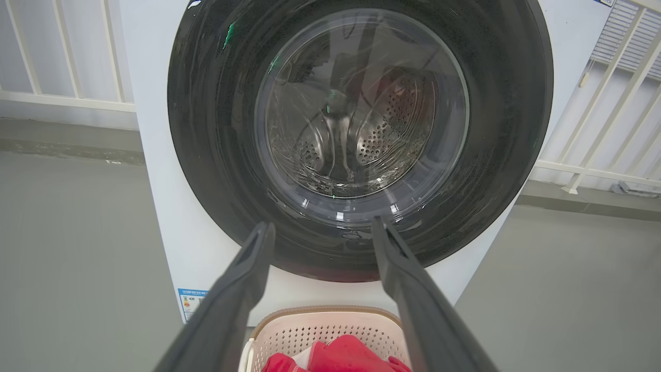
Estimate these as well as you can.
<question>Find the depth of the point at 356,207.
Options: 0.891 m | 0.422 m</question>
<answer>0.422 m</answer>
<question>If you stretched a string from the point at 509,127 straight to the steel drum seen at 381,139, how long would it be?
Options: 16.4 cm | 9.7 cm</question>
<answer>16.4 cm</answer>
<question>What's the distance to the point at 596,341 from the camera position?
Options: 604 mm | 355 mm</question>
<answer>604 mm</answer>
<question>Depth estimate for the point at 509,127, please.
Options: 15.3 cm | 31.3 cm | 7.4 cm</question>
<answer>31.3 cm</answer>
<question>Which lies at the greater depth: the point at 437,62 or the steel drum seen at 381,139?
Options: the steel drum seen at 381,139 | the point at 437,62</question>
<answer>the steel drum seen at 381,139</answer>
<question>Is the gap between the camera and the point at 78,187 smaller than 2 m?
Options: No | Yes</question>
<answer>Yes</answer>
